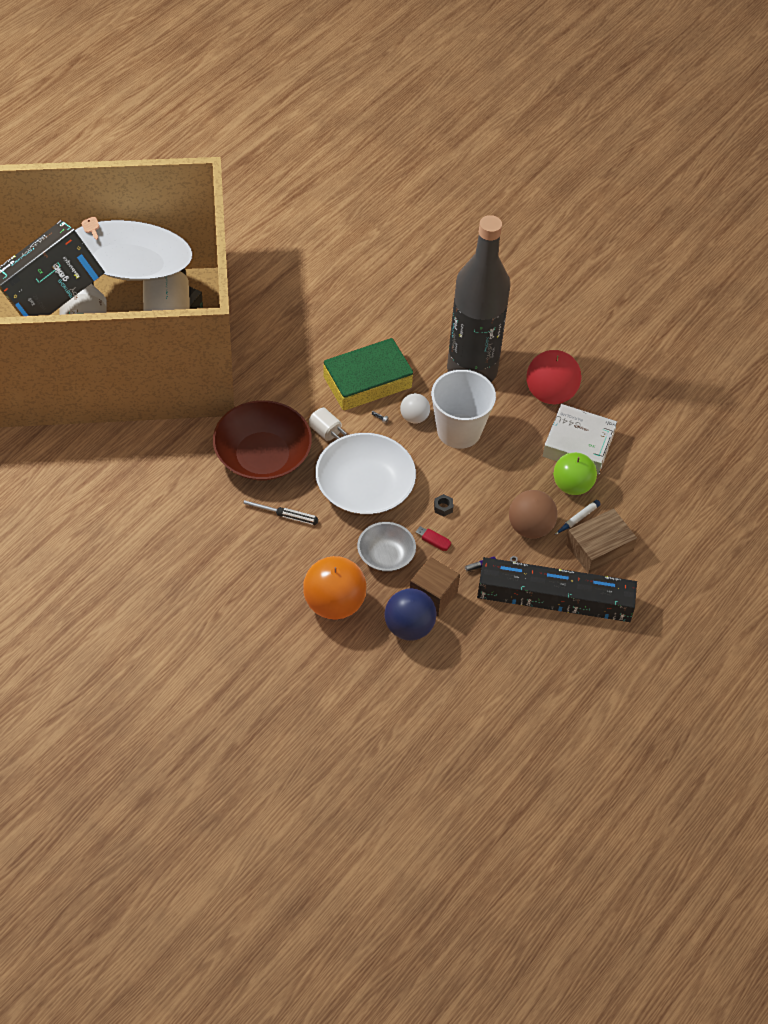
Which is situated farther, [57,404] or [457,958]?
[57,404]

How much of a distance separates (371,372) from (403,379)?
0.157ft

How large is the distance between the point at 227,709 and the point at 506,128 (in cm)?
116.7

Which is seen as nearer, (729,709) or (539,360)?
(729,709)

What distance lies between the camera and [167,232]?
2.47m

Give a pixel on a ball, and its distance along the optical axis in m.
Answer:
(533,514), 2.282 m

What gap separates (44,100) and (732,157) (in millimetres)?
1141

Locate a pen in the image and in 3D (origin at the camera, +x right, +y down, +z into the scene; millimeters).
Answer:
(579, 516), at (272, 6, 2345)

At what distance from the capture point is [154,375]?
2.34 metres

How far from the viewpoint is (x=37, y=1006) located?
1934 mm

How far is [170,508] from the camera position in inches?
92.04

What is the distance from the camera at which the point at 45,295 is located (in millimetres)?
2271

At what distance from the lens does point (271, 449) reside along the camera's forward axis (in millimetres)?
2398

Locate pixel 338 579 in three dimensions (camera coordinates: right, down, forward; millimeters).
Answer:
(-59, 88, 2192)

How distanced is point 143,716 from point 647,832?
65.0 centimetres

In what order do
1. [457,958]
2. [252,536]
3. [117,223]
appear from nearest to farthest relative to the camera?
1. [457,958]
2. [252,536]
3. [117,223]

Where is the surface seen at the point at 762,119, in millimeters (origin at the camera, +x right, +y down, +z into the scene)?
(636, -660, 2838)

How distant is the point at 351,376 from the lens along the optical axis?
95.98 inches

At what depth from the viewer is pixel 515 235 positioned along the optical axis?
104.80 inches
